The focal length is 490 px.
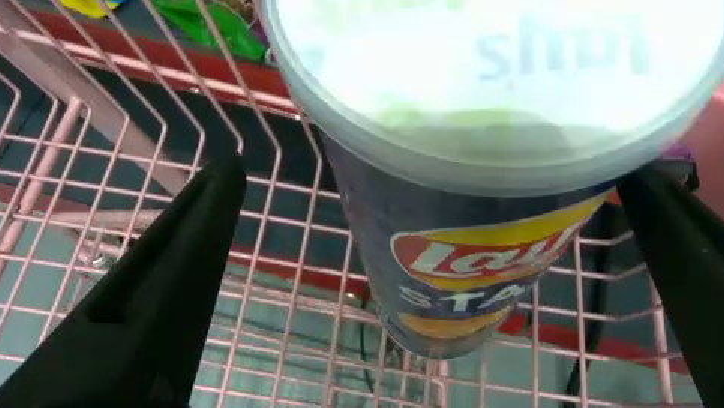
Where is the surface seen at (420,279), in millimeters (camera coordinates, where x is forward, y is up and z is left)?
(110, -17, -13)

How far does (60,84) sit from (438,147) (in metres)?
0.331

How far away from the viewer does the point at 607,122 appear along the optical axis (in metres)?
0.061

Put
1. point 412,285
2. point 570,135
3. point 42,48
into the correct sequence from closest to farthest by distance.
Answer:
1. point 570,135
2. point 412,285
3. point 42,48

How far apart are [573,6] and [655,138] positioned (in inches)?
0.86

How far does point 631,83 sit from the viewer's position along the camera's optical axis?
0.205 ft

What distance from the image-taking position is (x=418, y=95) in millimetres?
65

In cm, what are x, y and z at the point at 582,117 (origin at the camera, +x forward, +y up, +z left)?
(6.2, 1.1, -2.9)

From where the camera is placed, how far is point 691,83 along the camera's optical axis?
62mm

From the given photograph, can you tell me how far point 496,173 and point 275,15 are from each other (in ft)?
0.125

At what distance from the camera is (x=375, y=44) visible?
0.068 metres

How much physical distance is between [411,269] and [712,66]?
0.215 feet

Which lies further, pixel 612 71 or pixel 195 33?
pixel 195 33

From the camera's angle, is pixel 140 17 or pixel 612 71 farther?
pixel 140 17

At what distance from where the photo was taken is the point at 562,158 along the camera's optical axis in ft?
0.202

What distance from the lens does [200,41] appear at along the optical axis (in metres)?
0.404

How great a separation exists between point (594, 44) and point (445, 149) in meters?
0.026

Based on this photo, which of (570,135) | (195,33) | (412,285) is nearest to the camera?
(570,135)

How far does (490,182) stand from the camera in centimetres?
6.4

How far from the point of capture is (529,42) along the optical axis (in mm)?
66

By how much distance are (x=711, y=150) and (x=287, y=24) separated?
17.9 centimetres

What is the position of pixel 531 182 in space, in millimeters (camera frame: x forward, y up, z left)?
(63, 3, -22)
